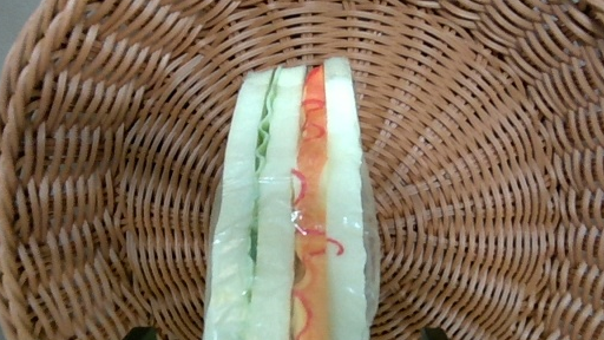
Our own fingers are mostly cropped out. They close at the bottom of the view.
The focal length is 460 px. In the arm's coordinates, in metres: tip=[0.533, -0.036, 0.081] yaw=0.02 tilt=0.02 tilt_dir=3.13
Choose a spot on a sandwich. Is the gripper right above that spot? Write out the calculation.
Sandwich: pixel (294, 292)
Spot straight below the gripper: (292, 336)
Gap right in the image: about 0.004 m
Gap up in the image: about 0.026 m
Image right, in the arm's axes = (cos(yaw), sin(yaw)) = (cos(0.02), sin(0.02)) = (1.000, 0.020)
Image up, in the arm's axes = (-sin(yaw), cos(yaw)) = (-0.020, 1.000)
Move = gap right * image right + gap up * image up = 0.004 * (1.000, 0.020) + 0.026 * (-0.020, 1.000) = (0.003, 0.026) m
New position = tip + move = (0.533, -0.036) + (0.003, 0.026) = (0.536, -0.010) m
Distance to move = sqrt(0.003^2 + 0.026^2) = 0.026 m
Lined up (within 0.02 m)? 0.026 >= 0.02, so no
